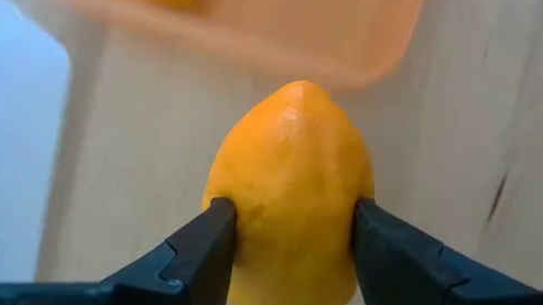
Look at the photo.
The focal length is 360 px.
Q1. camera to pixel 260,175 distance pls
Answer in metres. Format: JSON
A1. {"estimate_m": 0.102}

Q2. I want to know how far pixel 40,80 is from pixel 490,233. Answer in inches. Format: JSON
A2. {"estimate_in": 10.9}

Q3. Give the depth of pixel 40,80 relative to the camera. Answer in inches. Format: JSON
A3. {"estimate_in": 8.4}

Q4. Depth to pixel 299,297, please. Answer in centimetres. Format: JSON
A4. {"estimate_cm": 10.5}

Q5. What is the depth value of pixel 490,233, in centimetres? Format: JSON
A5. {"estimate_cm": 19.8}

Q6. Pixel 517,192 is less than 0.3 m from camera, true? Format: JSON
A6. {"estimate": true}

